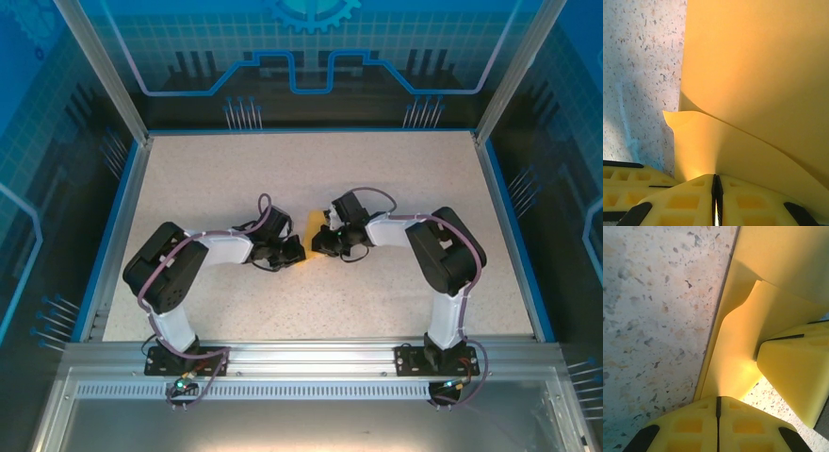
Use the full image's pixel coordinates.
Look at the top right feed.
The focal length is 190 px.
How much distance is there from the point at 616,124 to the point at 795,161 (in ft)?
0.544

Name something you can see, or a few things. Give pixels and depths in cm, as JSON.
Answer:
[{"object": "paper", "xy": [775, 70], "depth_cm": 6.0}]

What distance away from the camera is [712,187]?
74 millimetres

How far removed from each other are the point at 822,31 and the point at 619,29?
0.124 meters

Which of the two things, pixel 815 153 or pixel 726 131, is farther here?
pixel 726 131

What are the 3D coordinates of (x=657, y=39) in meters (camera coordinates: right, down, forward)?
(-0.031, -0.039, 0.098)

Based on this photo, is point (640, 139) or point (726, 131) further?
point (640, 139)

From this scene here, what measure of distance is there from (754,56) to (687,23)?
1.45 inches

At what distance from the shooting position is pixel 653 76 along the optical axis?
11.1cm

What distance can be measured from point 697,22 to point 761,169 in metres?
0.066

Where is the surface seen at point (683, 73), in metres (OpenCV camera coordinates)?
(-0.016, -0.020, 0.091)

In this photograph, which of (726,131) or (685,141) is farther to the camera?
(685,141)

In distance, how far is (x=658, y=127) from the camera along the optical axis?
122 millimetres

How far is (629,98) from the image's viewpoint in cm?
13.9

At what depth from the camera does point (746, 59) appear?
67mm

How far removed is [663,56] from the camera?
99 mm

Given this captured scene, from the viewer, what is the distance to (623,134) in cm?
16.8

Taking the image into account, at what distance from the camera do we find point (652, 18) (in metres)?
0.097
